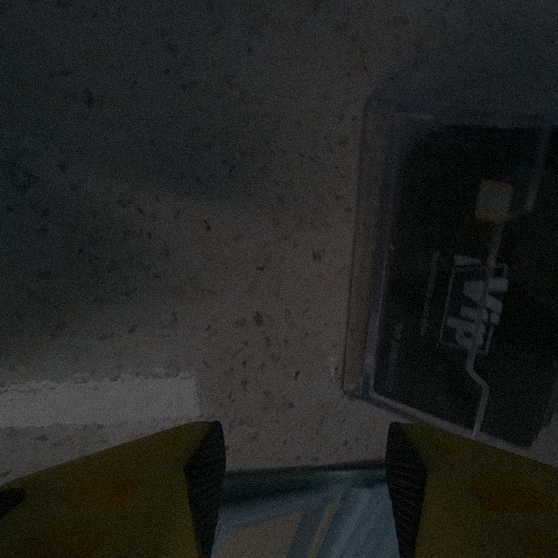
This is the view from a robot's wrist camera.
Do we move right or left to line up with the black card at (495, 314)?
right
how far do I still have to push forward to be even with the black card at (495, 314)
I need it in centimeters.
4.8 cm
